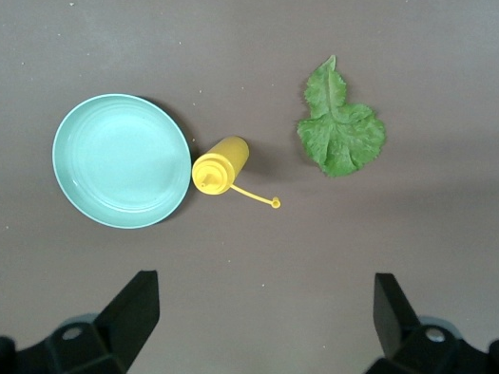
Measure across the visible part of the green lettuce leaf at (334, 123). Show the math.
True size ≈ 14.4 cm
Edge pixels: (307, 85), (363, 164)
Apparent size = √((363 − 307)² + (164 − 85)²) = 97 px
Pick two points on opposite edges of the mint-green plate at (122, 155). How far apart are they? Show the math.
True size ≈ 19.7 cm
Edge pixels: (121, 94), (121, 227)
Apparent size = 227 − 94 = 133 px
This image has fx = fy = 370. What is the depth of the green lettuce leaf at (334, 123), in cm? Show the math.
Distance = focal length × true size ÷ apparent size = 370 × 14.4 ÷ 97 = 54.9 cm
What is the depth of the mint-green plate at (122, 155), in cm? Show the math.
Distance = focal length × true size ÷ apparent size = 370 × 19.7 ÷ 133 = 54.8 cm
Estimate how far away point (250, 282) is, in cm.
58.8
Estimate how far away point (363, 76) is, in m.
0.526
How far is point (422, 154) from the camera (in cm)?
54.8
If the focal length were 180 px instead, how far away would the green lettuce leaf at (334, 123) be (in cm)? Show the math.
Distance = focal length × true size ÷ apparent size = 180 × 14.4 ÷ 97 = 26.7 cm
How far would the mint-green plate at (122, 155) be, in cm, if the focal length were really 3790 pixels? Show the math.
Distance = focal length × true size ÷ apparent size = 3790 × 19.7 ÷ 133 = 561.4 cm
